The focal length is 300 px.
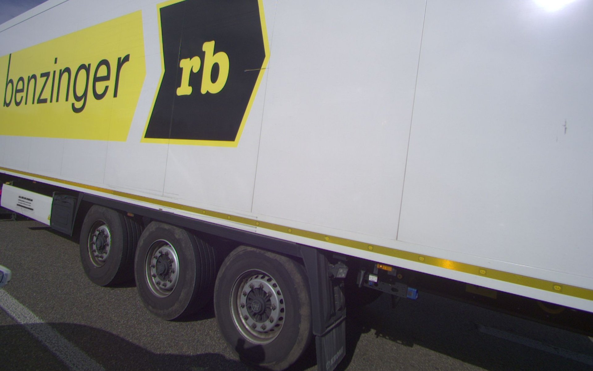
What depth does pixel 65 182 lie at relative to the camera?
436 cm

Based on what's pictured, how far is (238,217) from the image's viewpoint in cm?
257

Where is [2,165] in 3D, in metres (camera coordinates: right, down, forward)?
(-5.47, -0.50, 5.65)

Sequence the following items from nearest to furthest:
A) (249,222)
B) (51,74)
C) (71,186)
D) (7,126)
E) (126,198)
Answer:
(249,222) < (126,198) < (71,186) < (51,74) < (7,126)

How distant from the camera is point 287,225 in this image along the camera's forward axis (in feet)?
7.74

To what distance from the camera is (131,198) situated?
11.3 ft

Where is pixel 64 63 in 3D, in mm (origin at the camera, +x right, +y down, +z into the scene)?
(-3454, -1850, 4517)

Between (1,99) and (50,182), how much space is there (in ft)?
9.12

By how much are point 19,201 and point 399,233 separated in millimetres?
6534

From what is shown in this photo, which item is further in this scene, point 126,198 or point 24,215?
point 24,215

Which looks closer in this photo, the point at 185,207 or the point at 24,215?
the point at 185,207

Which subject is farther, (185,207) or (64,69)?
(64,69)

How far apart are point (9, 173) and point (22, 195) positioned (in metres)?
0.58

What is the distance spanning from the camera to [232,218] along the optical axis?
313 centimetres

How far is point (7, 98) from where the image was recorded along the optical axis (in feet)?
18.8

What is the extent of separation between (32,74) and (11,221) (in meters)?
3.80

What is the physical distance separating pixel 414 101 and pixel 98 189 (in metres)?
3.83

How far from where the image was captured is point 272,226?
2576 mm

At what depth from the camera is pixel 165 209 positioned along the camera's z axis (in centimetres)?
339

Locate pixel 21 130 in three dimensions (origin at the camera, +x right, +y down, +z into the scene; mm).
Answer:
(-4776, -1049, 5262)

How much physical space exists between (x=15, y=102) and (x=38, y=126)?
103 cm

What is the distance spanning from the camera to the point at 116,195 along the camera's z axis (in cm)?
361

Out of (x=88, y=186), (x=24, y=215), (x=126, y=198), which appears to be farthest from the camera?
(x=24, y=215)
